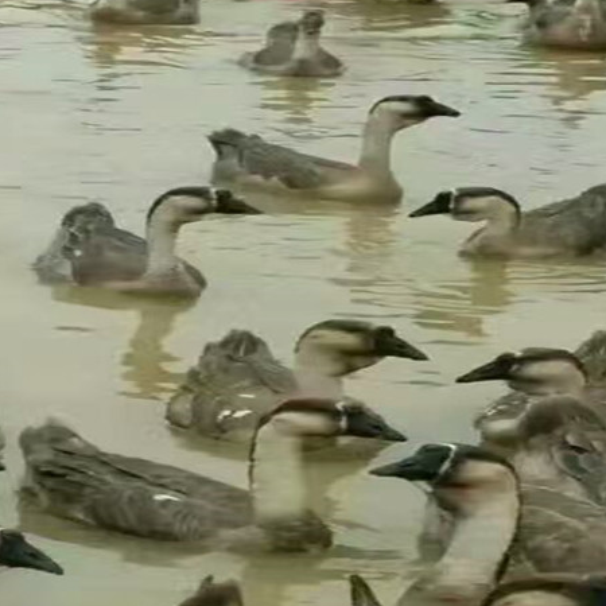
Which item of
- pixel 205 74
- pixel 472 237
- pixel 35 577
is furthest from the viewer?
pixel 205 74

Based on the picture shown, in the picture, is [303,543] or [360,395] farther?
[360,395]

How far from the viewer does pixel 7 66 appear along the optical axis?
29.6ft

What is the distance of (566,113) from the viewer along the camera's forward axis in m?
8.63

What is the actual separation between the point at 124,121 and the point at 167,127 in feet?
0.51

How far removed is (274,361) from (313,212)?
168cm

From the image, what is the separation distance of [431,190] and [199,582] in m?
3.14

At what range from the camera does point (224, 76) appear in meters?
9.02

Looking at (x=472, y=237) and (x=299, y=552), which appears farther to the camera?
(x=472, y=237)

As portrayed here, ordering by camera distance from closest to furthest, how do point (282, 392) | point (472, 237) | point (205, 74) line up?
point (282, 392) < point (472, 237) < point (205, 74)

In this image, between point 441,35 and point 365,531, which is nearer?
point 365,531

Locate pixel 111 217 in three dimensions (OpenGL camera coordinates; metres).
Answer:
(-0.55, 0.25, -6.83)

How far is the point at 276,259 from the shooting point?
684cm

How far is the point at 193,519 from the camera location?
4.81 meters

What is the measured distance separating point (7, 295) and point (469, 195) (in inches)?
55.5

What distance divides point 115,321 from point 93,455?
131 cm

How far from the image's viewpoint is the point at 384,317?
6311 mm

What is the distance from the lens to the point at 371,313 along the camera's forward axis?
20.8 ft

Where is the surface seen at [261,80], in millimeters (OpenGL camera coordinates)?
(-155, 843, -8986)

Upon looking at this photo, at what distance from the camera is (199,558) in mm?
4775

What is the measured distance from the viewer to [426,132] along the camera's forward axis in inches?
328

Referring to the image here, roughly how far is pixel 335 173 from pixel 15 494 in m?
2.58

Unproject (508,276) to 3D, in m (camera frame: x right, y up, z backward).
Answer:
(0.58, 0.07, -6.72)
